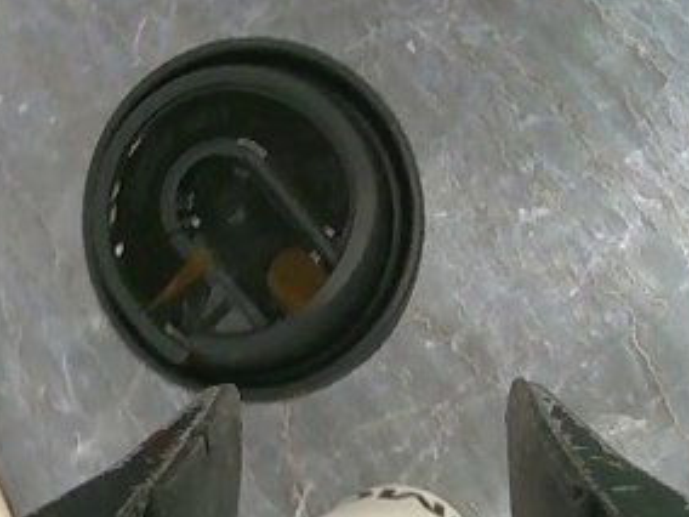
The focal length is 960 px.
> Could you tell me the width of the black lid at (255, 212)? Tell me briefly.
That'd be about 3.2in.
